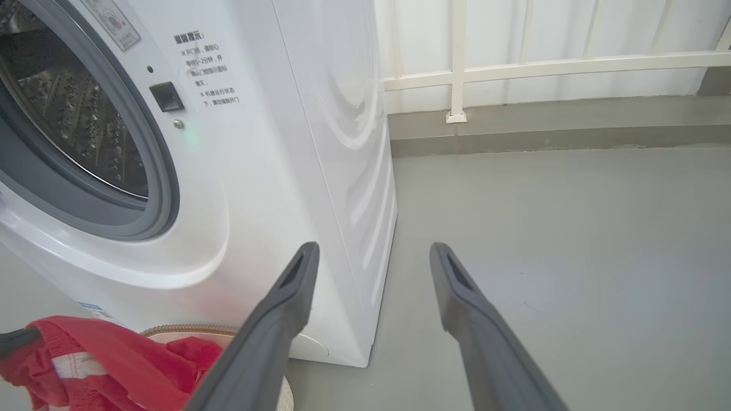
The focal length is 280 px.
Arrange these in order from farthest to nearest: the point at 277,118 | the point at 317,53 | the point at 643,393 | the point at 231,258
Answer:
the point at 643,393, the point at 231,258, the point at 317,53, the point at 277,118

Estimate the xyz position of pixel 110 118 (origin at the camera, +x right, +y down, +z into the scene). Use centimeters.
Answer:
(-45.8, -16.2, 47.3)

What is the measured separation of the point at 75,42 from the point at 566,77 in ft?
4.01

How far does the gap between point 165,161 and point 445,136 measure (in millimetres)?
823

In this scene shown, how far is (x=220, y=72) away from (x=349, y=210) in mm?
209

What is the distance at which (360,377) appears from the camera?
0.44m

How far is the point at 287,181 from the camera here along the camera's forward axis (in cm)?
22.2

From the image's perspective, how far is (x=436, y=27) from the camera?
2.746ft

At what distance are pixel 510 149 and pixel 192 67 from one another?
3.121 feet

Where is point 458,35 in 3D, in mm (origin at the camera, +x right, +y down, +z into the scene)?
(271, -509, 799)

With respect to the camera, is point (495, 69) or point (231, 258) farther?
point (495, 69)

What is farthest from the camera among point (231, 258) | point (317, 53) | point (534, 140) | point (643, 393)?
point (534, 140)

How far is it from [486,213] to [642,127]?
591 millimetres

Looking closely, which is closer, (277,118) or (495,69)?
(277,118)

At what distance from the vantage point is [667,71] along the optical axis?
0.87 metres

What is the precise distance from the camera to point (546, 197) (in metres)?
0.73

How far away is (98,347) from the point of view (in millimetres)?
243

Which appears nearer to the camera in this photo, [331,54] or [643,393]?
[331,54]

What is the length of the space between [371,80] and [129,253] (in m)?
0.45

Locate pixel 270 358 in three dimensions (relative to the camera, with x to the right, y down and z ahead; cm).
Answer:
(-2.2, 3.4, 6.2)

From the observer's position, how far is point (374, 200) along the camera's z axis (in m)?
0.47

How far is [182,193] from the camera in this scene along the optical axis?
283 mm

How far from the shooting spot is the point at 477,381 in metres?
0.06
